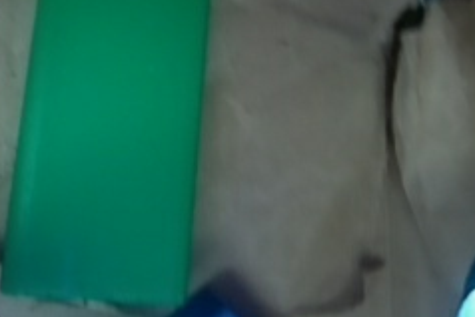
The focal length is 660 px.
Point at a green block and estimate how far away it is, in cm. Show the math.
Pixel: (108, 144)
Edge pixels: (25, 107), (199, 124)
Span in pixels = sqrt((199 - 25)**2 + (124 - 107)**2) = 175 px
True span ~ 3.0 cm
Distance = focal length * true span / span in pixels = 660 * 3.0 / 175 = 11.3 cm
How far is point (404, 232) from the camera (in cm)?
13.1
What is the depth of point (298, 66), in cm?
13.5
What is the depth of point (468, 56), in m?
0.117
